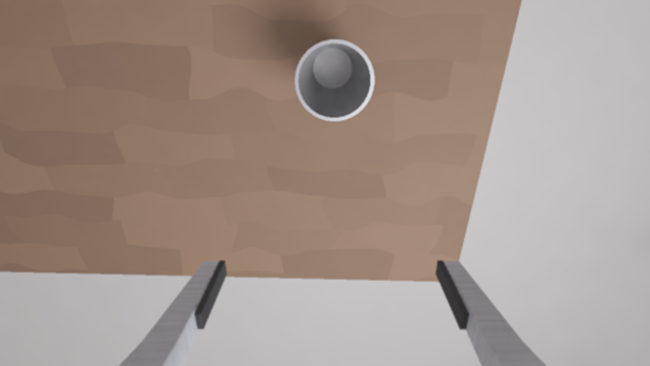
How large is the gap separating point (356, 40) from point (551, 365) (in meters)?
2.15

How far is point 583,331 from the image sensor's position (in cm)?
172.7

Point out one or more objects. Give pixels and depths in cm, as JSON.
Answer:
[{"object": "cup", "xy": [334, 79], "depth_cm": 41.9}]

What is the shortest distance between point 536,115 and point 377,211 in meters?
1.06

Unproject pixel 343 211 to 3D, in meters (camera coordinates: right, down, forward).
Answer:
(0.027, 0.042, 0.503)

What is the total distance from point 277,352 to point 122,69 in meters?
1.70

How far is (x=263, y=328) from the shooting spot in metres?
1.72

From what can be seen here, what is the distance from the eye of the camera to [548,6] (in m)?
1.11

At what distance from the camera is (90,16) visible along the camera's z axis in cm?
39.4

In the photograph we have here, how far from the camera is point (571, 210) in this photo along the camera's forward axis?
4.692 feet

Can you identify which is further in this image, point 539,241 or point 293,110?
point 539,241

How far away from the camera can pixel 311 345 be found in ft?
5.80

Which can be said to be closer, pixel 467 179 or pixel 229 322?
pixel 467 179

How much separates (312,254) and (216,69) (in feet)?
0.96

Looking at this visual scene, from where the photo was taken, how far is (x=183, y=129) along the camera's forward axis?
0.45 m

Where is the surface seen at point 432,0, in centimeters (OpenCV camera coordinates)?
(11.9, -20.2, 38.7)

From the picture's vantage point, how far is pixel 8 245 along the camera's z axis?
528 millimetres

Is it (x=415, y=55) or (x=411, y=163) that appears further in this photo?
(x=411, y=163)
